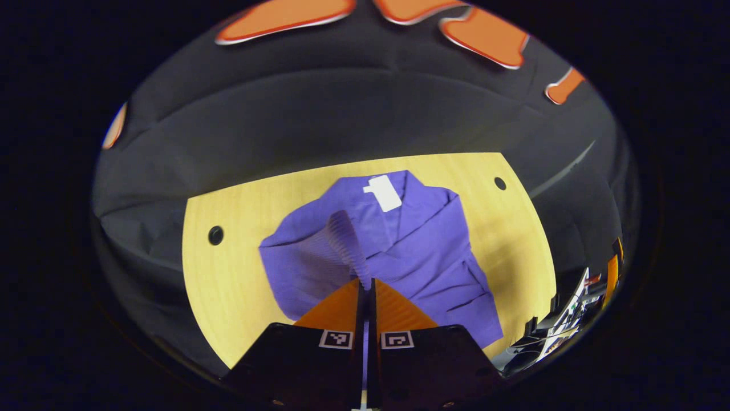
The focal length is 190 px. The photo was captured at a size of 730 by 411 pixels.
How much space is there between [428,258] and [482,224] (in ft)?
0.71

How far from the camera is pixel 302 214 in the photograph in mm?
416

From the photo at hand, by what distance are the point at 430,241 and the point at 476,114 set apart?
347mm

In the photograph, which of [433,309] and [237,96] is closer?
[237,96]

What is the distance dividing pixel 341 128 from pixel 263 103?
5.86 inches

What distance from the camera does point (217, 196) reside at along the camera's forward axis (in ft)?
1.36

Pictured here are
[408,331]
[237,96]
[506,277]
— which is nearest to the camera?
[408,331]

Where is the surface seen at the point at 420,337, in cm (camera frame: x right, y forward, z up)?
(2.5, 6.1, -6.5)

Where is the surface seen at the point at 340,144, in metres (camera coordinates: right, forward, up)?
(-0.050, 0.352, 0.156)

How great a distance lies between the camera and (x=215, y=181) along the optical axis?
0.34 m

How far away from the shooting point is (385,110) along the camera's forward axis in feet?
0.84

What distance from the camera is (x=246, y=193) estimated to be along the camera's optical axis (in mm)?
433

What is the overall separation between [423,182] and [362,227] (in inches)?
8.89

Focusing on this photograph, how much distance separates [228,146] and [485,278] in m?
0.65

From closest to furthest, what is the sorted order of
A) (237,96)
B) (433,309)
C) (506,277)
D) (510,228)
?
(237,96) → (433,309) → (506,277) → (510,228)

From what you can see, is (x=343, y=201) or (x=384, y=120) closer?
(x=384, y=120)

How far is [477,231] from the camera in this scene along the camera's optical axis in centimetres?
43.1

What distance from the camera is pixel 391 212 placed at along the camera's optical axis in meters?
0.43

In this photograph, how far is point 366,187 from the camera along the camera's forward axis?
1.498ft

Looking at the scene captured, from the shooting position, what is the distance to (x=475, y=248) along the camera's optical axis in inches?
16.08

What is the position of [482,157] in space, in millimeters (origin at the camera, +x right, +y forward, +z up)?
(454, 566, 233)

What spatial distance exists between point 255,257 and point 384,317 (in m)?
0.39

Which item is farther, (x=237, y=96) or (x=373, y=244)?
(x=373, y=244)
